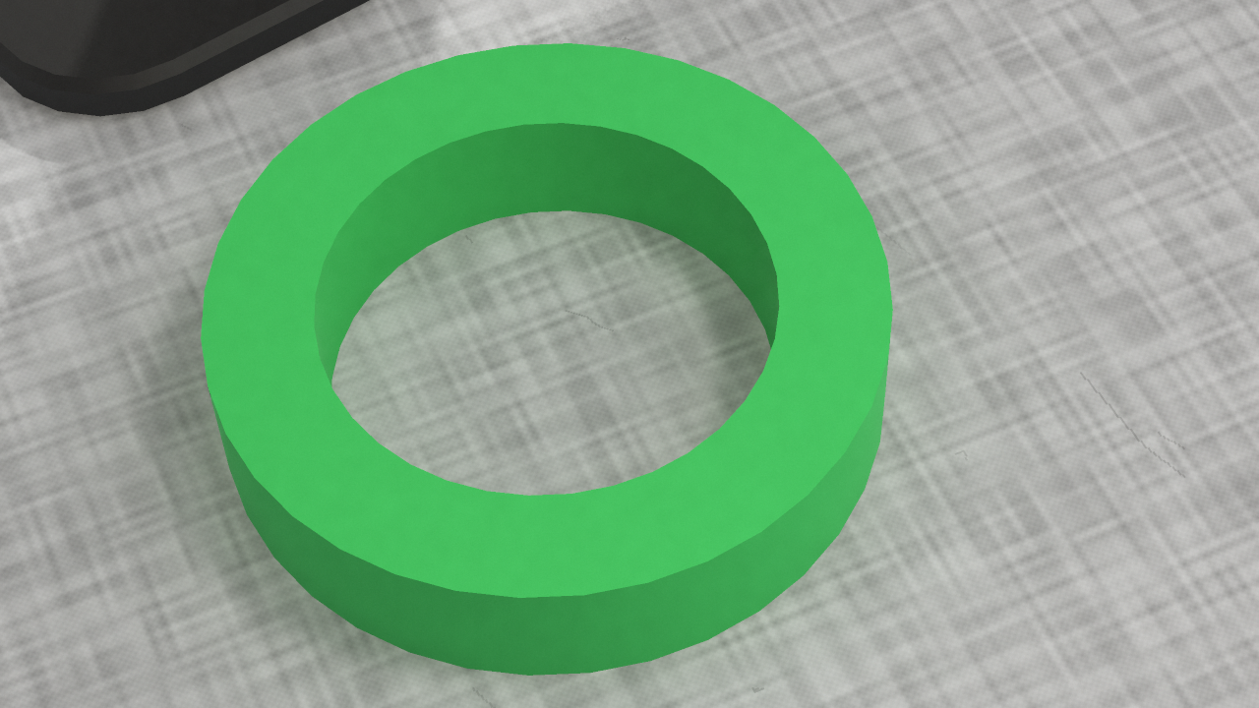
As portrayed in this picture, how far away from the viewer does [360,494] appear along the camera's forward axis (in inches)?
16.50

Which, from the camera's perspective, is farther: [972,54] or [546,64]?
[972,54]

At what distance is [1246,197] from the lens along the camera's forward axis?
0.480 meters

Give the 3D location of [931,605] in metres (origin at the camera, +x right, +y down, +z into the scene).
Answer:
(0.049, 0.040, 0.433)

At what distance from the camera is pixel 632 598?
0.411m

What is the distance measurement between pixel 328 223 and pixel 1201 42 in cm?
16.9

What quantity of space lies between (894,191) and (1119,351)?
0.168ft

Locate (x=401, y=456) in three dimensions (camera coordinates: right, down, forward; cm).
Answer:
(-3.8, 1.7, 45.2)

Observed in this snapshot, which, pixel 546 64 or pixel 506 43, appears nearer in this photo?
pixel 546 64

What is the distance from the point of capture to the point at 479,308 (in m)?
0.470

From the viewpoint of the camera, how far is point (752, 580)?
1.389 ft

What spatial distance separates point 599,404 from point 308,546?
61 millimetres

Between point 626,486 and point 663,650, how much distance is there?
0.093 ft

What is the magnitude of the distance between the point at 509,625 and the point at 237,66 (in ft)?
0.458

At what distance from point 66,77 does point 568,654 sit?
0.496 feet

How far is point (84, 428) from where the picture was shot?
0.457 meters

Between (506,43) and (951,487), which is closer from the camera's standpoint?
(951,487)

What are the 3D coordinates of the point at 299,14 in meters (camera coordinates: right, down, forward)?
(-0.061, -0.063, 0.501)

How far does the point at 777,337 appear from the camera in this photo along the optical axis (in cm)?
43.5

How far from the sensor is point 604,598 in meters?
0.409

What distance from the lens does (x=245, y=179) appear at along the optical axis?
1.601ft
